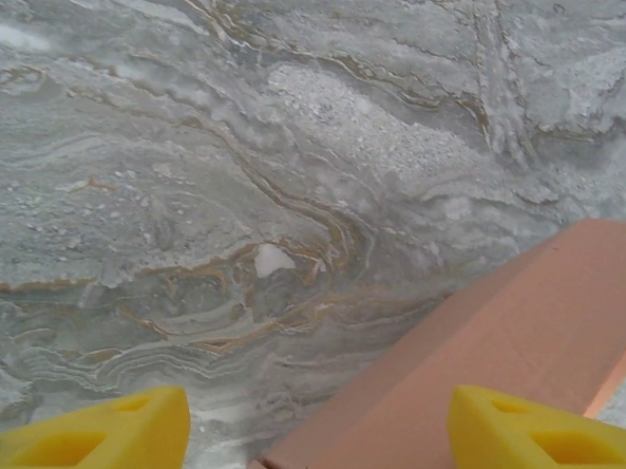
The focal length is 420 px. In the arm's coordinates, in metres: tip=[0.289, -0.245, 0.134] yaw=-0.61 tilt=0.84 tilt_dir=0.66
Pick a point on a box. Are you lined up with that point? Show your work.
Box: at (547, 331)
Going straight down, the gripper lands at: (241, 406)
Error right in the image ≈ 0.065 m
Error up in the image ≈ 0.020 m
Image right, in the arm's axes = (cos(yaw), sin(yaw)) = (cos(-0.61), sin(-0.61)) = (0.820, -0.573)
Image up, in the arm's axes = (-sin(yaw), cos(yaw)) = (0.573, 0.820)
Move = error right × image right + error up × image up = 0.065 × (0.820, -0.573) + 0.020 × (0.573, 0.820) = (0.065, -0.021) m
Target = tip + move = (0.289, -0.245) + (0.065, -0.021) = (0.354, -0.266) m
Length of the move = √(0.065² + (-0.021)²) = 0.068 m
Lined up (within 0.02 m)? 0.068 ≥ 0.02, so no
